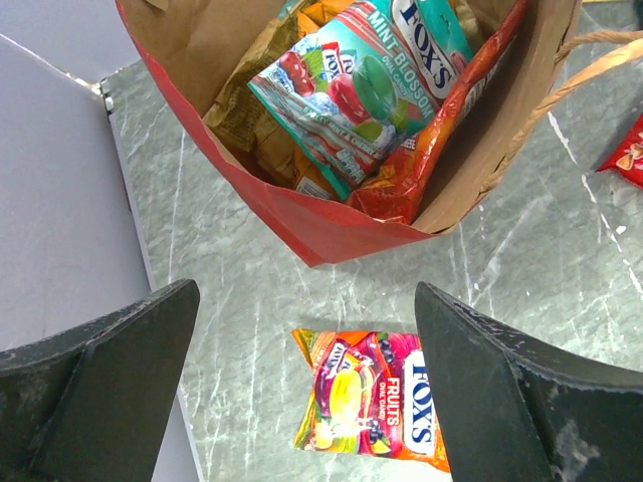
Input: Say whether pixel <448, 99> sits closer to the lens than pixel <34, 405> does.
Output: no
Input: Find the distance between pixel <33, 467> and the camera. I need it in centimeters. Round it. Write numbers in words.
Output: seven centimetres
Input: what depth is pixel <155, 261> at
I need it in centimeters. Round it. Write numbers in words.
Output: fifty-one centimetres
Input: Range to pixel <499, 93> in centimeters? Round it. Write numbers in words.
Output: twenty-seven centimetres
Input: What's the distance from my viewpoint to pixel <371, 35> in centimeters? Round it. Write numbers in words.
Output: thirty-one centimetres
